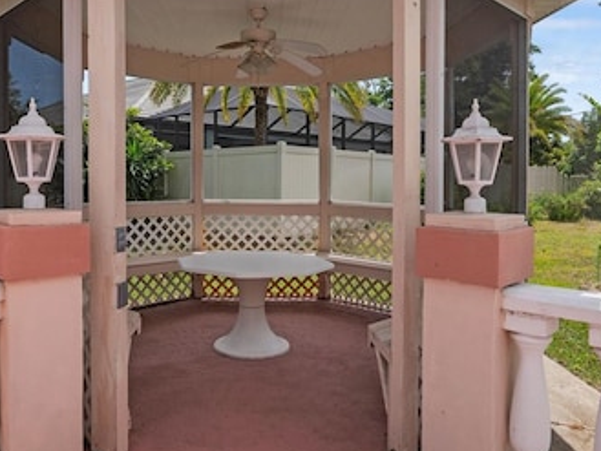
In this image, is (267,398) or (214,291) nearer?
(267,398)

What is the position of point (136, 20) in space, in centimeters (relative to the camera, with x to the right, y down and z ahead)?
(-146, -181, 436)

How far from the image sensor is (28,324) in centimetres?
196

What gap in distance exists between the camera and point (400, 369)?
2.57 m

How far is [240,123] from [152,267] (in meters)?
8.53

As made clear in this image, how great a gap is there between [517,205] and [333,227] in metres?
2.88

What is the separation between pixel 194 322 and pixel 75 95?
3.09 meters

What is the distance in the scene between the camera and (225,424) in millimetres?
2915

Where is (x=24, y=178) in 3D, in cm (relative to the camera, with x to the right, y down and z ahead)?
(-116, -20, 210)

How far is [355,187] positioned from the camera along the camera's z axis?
9395mm

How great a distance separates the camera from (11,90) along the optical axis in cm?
253

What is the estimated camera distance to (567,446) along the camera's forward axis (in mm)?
3082

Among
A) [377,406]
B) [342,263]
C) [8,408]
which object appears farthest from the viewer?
[342,263]

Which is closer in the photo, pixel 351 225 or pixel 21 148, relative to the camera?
pixel 21 148

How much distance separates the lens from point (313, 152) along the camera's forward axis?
351 inches

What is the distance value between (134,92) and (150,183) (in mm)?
6206

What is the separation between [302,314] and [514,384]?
11.5ft

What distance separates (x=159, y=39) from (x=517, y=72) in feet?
10.9

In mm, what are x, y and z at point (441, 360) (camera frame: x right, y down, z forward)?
(529, 509, 2113)

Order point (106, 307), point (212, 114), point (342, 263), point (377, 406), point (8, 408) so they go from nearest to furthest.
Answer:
point (8, 408)
point (106, 307)
point (377, 406)
point (342, 263)
point (212, 114)

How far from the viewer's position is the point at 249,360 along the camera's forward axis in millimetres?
4011

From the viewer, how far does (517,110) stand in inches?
139
